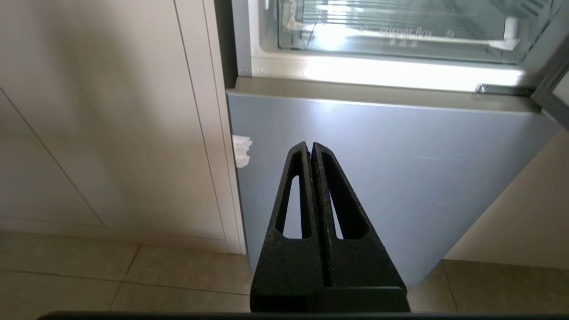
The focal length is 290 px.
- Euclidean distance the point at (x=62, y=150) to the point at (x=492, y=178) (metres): 1.097
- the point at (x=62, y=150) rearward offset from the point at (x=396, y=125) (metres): 0.251
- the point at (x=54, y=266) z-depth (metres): 1.071
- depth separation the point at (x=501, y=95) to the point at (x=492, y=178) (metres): 0.086
